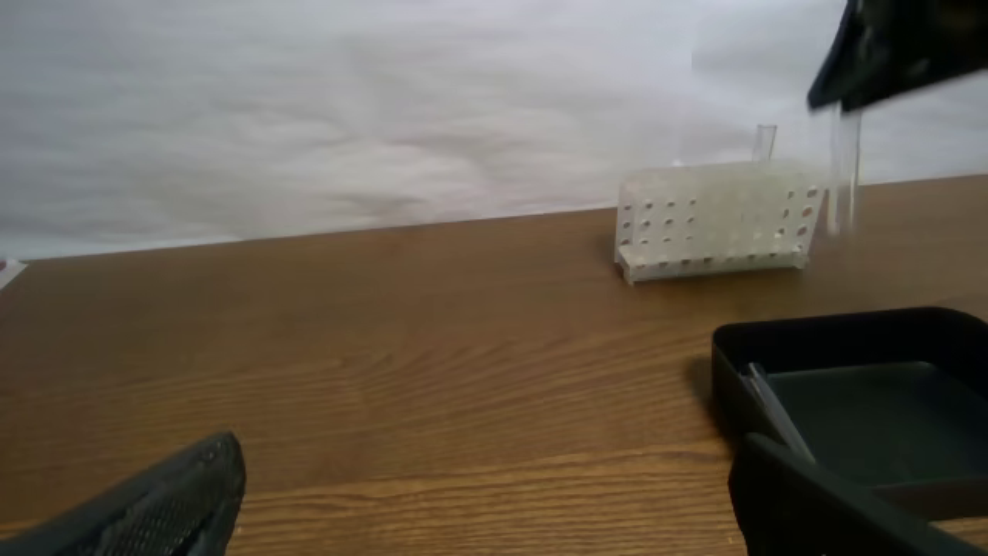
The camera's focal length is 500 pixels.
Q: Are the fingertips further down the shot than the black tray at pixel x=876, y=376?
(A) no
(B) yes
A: (B)
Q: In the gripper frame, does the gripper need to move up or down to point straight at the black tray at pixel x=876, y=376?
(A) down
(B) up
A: (A)
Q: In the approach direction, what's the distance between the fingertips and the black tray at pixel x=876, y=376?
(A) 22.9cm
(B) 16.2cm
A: (A)
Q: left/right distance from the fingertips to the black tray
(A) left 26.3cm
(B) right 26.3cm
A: (B)
